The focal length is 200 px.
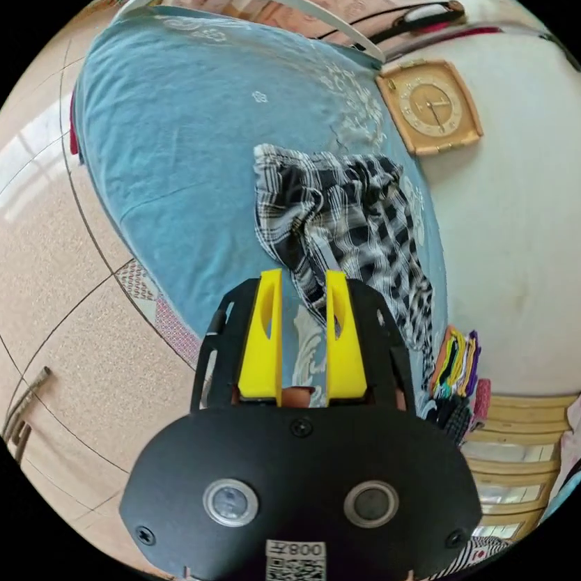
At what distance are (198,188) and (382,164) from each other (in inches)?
16.77

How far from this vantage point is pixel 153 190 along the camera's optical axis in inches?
6.29

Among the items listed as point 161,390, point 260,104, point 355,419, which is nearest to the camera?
point 355,419

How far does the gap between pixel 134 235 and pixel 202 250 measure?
7.7 cm

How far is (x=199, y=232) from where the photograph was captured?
0.19 m

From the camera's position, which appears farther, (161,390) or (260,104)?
(161,390)

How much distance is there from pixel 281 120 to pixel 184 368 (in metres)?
0.91

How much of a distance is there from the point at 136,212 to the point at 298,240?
0.20 metres

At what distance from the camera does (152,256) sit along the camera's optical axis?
0.569ft

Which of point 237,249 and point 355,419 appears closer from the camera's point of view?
point 355,419

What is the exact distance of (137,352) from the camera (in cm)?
62.9

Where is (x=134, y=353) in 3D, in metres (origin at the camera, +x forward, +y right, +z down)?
(0.622, -0.627, 0.260)

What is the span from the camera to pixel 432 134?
19.27 inches

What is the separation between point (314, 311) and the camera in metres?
0.28

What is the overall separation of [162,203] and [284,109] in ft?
0.84

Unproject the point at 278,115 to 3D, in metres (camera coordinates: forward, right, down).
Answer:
(0.236, -0.024, -0.279)

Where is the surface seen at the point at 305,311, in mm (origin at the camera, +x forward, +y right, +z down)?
(283, 22, 31)

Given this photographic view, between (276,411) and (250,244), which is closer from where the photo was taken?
(276,411)

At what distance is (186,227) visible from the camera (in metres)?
0.19

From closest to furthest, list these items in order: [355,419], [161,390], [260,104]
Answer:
[355,419]
[260,104]
[161,390]

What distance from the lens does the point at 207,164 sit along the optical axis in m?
0.19

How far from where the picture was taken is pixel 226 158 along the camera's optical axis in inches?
7.87

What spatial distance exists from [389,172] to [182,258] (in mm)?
484
